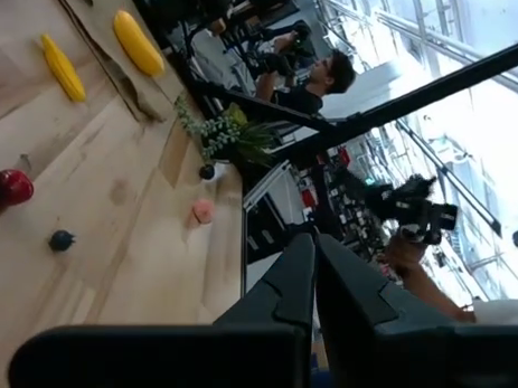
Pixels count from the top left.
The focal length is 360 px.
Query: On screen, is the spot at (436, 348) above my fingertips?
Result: no
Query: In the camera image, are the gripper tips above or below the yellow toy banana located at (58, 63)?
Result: below
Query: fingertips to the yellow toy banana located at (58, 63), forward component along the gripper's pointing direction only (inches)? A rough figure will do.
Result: about 10 inches
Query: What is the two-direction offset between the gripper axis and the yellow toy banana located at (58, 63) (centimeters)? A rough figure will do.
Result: left 22 centimeters / up 5 centimeters
